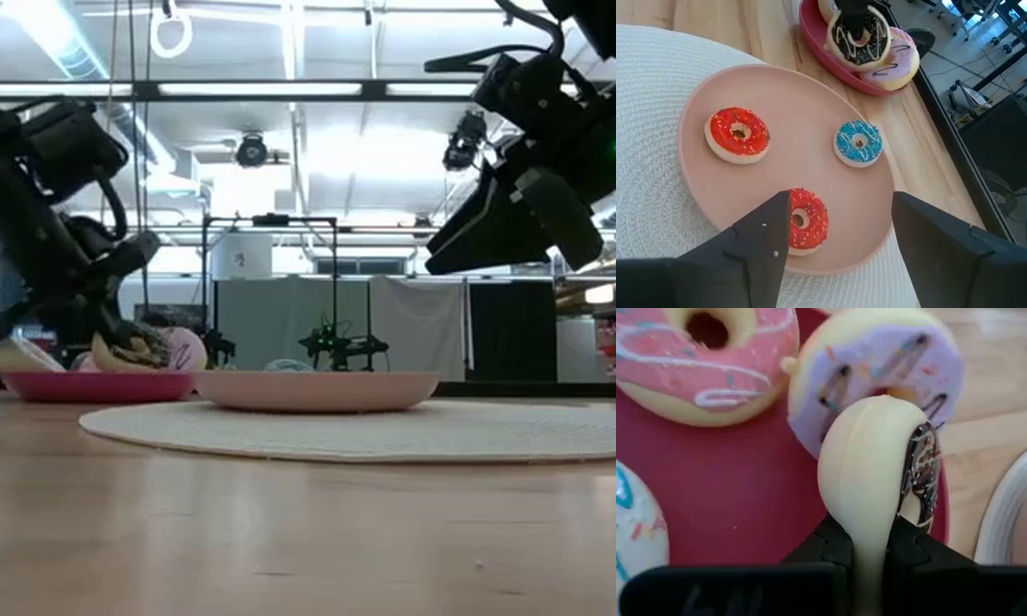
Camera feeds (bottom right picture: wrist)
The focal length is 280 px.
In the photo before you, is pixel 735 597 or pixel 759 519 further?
pixel 759 519

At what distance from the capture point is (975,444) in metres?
0.21

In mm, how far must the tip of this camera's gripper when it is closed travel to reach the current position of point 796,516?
45

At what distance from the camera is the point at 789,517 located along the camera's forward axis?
0.14 meters

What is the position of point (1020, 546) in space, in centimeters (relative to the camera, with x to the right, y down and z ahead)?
(12.4, 5.2, 16.4)

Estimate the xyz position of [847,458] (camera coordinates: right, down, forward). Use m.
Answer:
(0.008, -0.001, 0.079)

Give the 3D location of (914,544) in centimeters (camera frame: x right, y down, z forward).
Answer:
(2.3, 2.0, 6.6)

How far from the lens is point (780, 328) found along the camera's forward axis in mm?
125

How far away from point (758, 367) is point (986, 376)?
8.20 inches

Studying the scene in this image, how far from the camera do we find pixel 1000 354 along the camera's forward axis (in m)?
0.25

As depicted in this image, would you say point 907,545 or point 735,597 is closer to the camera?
point 735,597

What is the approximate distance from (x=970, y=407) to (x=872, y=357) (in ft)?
0.48

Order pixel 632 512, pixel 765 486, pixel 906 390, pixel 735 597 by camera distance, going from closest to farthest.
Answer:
pixel 735 597 < pixel 632 512 < pixel 906 390 < pixel 765 486

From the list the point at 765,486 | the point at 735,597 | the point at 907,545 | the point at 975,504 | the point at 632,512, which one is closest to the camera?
the point at 735,597

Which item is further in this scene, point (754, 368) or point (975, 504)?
point (975, 504)

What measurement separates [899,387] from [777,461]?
2.79 inches

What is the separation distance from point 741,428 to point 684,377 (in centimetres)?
3.9

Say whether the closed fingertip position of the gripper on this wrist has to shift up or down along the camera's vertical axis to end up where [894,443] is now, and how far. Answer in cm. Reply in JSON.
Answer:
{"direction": "up", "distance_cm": 2.6}

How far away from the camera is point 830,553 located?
0.06m

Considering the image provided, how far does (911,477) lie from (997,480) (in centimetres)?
15.8

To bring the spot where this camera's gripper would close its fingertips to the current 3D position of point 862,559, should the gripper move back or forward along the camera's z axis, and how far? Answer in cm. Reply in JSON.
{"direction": "back", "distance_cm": 3.6}

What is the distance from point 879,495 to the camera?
0.07 meters

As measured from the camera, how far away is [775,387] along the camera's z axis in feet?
0.43

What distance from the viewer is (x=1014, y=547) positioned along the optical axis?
0.17 m

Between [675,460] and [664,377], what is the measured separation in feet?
0.12

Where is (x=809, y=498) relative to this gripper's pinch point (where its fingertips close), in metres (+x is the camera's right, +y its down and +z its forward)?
(-0.022, -0.001, 0.039)

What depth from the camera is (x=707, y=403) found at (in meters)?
0.12
